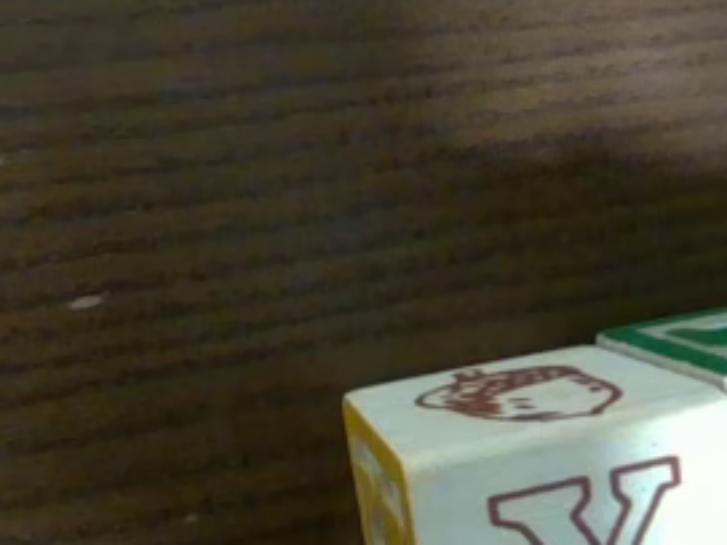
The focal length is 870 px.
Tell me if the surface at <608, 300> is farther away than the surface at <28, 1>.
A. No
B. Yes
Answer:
B. Yes
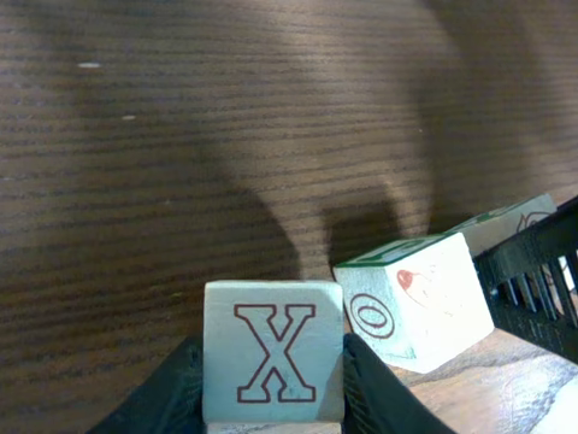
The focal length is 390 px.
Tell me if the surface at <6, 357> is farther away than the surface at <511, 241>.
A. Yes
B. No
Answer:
B. No
